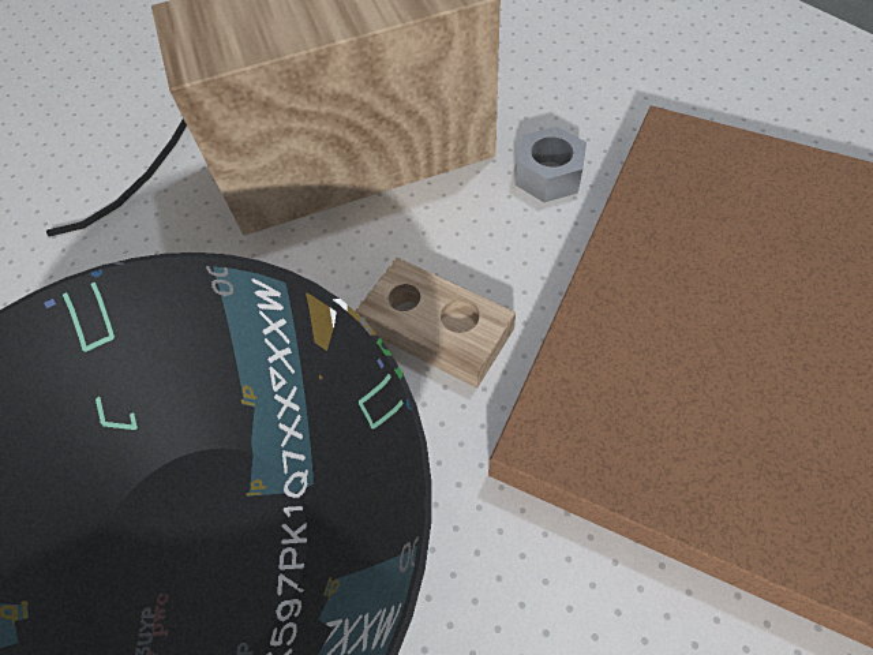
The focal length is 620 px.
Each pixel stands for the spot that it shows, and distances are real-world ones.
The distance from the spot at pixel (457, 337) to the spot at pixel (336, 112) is 0.112 m.
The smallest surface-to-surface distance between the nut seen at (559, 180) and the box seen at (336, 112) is 0.013 m.
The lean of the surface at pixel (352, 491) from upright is 40°.
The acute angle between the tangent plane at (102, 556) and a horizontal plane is 2°.
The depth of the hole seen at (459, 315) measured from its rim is 0.007 m.
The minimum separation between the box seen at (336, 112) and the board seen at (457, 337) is 0.053 m.
